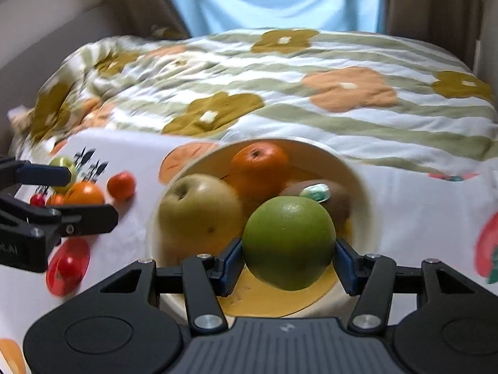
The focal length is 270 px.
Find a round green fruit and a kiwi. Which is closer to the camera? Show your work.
Round green fruit: at (289, 235), depth ≈ 11.7 cm
Kiwi: at (337, 204), depth ≈ 21.1 cm
Depths: 11.7 < 21.1
Closer: round green fruit
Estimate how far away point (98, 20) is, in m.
1.159
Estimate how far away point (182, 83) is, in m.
0.918
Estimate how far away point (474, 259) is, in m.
0.192
